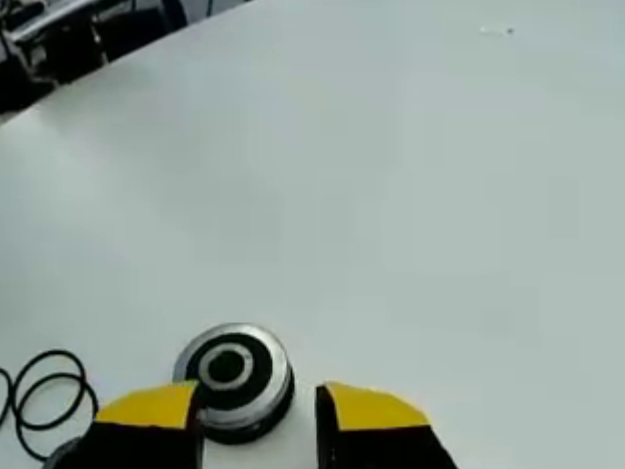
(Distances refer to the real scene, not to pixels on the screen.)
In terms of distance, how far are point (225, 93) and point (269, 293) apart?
241mm

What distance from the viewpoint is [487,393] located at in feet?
0.45

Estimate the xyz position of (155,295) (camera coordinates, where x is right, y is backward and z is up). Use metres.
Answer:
(-0.075, -0.194, -0.031)

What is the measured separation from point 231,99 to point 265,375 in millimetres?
274

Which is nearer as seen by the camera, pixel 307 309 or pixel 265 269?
pixel 307 309

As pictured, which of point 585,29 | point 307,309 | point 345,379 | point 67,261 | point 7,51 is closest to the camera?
point 345,379

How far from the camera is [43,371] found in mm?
164

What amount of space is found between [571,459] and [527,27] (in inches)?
17.68

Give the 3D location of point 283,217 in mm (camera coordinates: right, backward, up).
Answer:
(-15, -224, 9)

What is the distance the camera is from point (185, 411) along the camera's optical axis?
0.297 feet

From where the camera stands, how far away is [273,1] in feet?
2.14

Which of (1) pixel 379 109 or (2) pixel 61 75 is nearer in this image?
(1) pixel 379 109

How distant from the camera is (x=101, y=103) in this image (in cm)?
40.8

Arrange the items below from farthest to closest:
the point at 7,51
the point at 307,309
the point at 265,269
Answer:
1. the point at 7,51
2. the point at 265,269
3. the point at 307,309

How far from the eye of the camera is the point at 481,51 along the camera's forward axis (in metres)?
0.36

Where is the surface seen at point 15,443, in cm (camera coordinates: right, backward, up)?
(-12.3, -13.4, -9.7)

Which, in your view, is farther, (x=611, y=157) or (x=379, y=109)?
(x=379, y=109)

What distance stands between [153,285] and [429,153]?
17.4cm

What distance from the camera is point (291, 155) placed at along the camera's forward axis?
0.27m

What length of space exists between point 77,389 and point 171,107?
10.91 inches

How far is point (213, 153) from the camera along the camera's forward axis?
285mm

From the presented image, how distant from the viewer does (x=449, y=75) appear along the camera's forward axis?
0.32m

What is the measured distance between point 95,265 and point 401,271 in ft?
0.53
